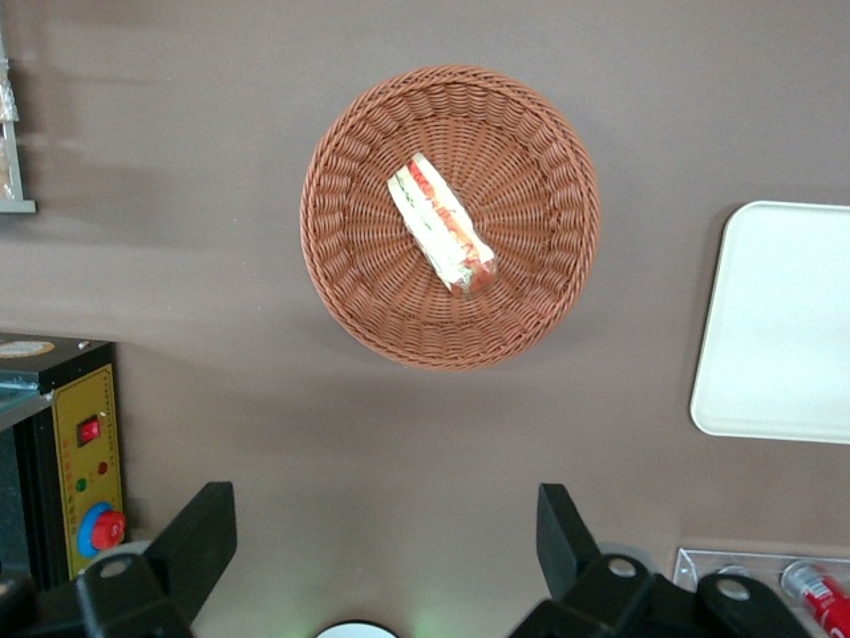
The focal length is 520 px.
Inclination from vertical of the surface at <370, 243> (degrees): 84°
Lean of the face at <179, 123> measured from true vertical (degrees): 90°
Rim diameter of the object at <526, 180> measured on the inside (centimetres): 27.4 centimetres
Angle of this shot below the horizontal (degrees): 77°
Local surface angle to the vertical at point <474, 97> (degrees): 28°
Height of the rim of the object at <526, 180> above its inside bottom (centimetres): 4.6 centimetres
